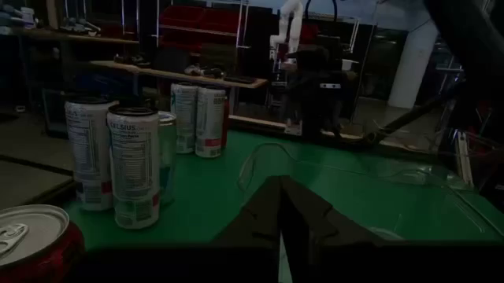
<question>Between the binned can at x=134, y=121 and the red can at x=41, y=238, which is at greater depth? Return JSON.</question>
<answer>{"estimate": "binned can"}</answer>
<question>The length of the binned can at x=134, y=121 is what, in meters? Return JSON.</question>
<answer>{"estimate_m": 0.157}</answer>
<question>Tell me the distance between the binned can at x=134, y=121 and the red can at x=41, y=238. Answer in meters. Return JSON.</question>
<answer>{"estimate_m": 0.153}</answer>
